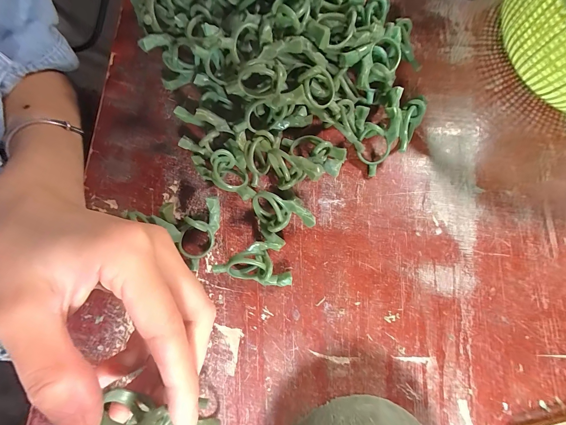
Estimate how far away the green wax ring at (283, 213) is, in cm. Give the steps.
Edge pixels: (254, 212), (310, 212)
Actual size ≈ 3.9 cm
Apparent size = 310 - 254 = 56 px
Focal length ≈ 260 px
Distance = focal length · actual size / apparent size = 260 · 3.9 / 56 = 18.1 cm
